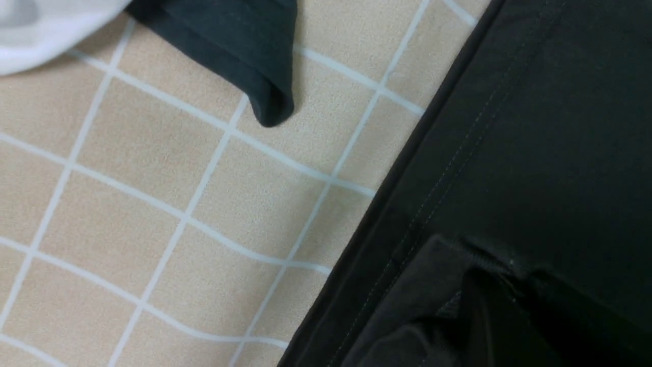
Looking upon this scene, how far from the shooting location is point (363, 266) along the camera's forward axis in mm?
199

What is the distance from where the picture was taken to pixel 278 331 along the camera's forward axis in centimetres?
20.3

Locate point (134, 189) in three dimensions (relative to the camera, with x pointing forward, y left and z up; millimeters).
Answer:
(181, 76, 0)

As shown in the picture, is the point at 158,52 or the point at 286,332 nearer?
the point at 158,52

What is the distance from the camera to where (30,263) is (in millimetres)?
183

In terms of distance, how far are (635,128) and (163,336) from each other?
218 mm

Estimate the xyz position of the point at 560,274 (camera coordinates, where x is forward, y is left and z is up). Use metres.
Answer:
(0.213, -0.107, -0.040)

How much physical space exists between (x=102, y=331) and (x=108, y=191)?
0.060 m

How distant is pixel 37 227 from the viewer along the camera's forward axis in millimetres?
180

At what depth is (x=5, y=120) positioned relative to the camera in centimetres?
17.0

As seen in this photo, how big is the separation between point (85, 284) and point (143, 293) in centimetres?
2.3

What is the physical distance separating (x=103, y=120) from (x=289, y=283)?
0.098m

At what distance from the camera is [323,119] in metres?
0.179

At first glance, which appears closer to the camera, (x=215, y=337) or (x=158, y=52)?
(x=158, y=52)

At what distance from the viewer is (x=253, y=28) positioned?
158mm

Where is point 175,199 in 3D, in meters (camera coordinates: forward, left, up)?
(0.184, 0.061, -0.004)

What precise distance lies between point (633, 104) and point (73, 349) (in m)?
0.256

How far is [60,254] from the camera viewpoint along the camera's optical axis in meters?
0.184

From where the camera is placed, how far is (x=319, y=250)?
0.643ft

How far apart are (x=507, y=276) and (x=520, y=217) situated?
101mm
